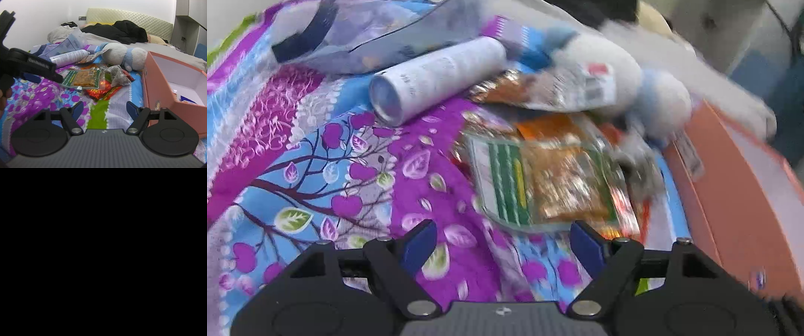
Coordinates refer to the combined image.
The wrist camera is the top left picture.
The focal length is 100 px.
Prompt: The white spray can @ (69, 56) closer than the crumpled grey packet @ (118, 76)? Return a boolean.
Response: false

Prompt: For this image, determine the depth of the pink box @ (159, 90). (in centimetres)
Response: 17 centimetres, roughly.

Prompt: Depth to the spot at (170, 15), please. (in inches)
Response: Around 53 inches.

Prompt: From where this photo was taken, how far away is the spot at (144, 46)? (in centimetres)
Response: The camera is 71 centimetres from the spot at (144, 46).

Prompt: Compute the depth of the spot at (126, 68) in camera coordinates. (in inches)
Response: 17 inches.

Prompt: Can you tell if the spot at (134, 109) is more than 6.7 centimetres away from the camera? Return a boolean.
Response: true

